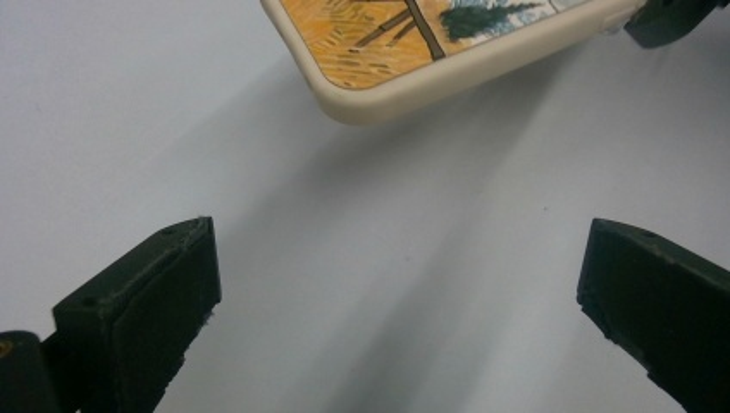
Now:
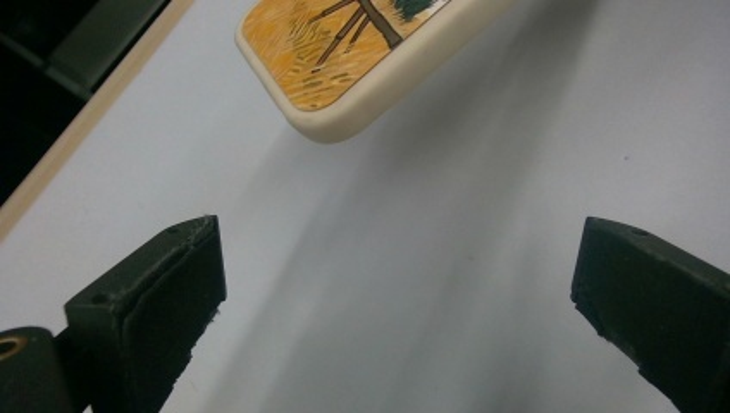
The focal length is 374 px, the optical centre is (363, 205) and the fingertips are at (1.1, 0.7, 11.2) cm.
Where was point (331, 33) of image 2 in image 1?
[375, 21]
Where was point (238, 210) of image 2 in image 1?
[185, 159]
